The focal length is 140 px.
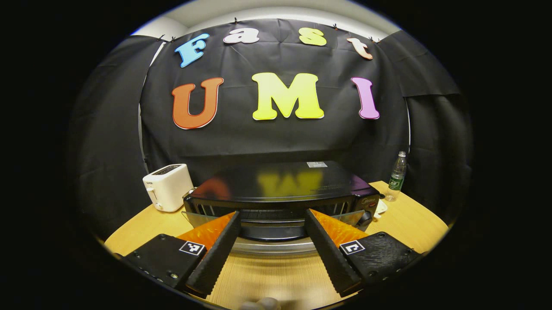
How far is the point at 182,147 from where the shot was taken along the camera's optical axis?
1.809 ft

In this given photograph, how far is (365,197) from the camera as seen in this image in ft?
0.520

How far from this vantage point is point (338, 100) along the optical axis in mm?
547

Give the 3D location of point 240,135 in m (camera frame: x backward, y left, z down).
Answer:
(-0.556, 0.142, -0.104)

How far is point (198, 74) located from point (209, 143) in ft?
1.385

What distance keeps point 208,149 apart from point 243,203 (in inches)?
18.76

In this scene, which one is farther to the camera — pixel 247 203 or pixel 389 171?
pixel 389 171

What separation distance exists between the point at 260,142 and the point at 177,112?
46.2 cm

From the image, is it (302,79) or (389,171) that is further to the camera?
(389,171)

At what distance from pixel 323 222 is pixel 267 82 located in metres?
0.615

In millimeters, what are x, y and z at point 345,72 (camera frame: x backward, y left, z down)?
(-518, -374, -514)

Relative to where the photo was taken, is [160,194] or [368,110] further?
[368,110]

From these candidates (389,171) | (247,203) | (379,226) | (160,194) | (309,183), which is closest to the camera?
(247,203)

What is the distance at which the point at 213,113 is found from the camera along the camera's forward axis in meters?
0.536

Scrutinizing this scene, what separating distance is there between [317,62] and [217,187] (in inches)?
29.54

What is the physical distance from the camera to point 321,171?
0.886 feet

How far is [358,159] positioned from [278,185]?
0.564 metres

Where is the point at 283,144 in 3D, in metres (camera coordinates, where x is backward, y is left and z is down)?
(-0.569, -0.038, -0.063)

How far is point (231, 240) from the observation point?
0.102 m

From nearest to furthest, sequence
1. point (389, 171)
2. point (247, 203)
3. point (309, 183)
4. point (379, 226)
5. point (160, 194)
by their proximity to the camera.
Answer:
point (247, 203)
point (309, 183)
point (379, 226)
point (160, 194)
point (389, 171)

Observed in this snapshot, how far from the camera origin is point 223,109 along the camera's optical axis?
536 millimetres

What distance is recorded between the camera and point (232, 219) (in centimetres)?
12.3

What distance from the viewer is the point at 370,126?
1.855ft
